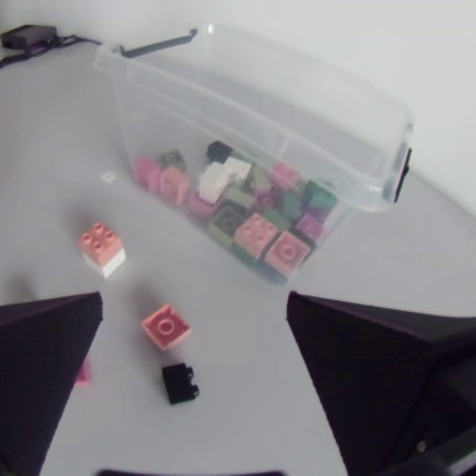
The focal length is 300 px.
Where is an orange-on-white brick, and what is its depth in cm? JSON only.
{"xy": [102, 247], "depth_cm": 26.8}
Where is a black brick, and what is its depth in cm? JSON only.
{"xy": [179, 384], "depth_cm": 20.8}
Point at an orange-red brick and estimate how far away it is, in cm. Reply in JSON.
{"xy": [167, 328], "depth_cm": 24.9}
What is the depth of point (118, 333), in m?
0.258
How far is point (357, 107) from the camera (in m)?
0.272
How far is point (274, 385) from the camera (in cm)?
23.7
